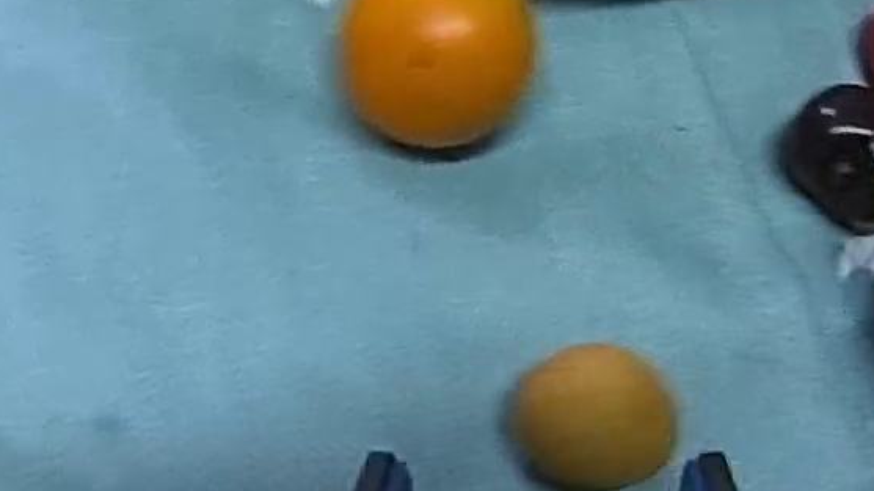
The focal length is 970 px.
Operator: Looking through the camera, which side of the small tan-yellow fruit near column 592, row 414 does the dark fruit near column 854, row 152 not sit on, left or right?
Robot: left
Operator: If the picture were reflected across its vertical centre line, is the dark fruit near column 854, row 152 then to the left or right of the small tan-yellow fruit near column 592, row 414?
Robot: left
